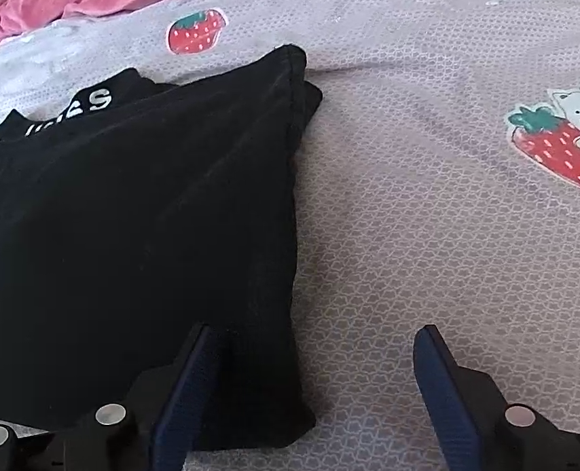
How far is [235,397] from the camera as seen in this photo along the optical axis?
123 mm

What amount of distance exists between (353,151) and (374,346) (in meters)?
0.105

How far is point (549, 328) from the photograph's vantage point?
124 mm

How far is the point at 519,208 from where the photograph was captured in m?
0.161

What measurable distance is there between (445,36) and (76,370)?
0.983 ft

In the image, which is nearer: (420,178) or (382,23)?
(420,178)

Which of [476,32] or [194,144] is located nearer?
[194,144]

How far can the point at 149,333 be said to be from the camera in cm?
14.0

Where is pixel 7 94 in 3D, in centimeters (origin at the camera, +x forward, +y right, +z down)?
(39.4, -34.0, -16.5)

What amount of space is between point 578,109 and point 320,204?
167mm

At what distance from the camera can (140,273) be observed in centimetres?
15.6

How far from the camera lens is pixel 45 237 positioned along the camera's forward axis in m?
0.179

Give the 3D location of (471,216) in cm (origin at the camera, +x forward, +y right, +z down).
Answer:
(16.4, 7.6, -0.8)

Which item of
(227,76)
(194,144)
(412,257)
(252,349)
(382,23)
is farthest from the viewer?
(382,23)

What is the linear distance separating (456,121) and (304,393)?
16.0 centimetres

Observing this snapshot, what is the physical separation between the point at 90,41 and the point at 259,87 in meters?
0.331

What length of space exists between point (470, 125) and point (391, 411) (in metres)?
0.154

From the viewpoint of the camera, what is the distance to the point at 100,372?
135 millimetres

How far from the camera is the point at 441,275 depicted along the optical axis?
0.489 feet

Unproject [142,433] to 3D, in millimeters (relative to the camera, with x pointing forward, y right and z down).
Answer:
(72, -30, 39)

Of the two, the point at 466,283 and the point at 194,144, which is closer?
the point at 466,283

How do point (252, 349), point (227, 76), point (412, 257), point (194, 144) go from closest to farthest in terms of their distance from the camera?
point (252, 349), point (412, 257), point (194, 144), point (227, 76)

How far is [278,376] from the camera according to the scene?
0.410 ft
